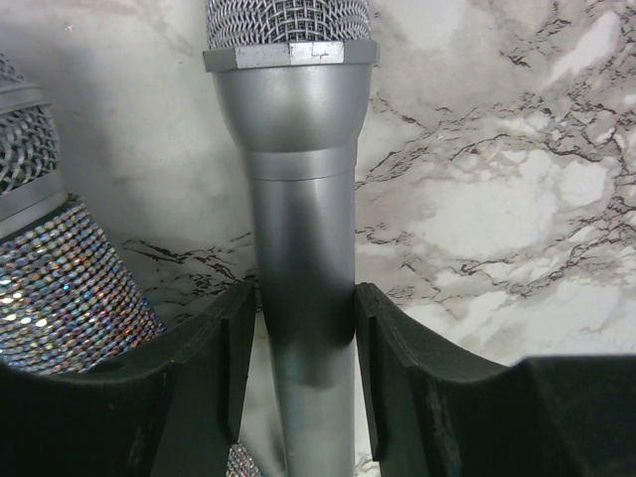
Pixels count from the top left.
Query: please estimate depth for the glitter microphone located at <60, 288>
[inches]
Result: ~4 in
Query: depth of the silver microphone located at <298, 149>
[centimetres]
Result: ~10 cm
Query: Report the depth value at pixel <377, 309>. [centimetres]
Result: ~11 cm
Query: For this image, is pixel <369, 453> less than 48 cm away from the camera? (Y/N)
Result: Y
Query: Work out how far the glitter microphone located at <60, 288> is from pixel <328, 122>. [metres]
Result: ~0.08 m
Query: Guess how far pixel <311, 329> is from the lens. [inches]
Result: ~5 in
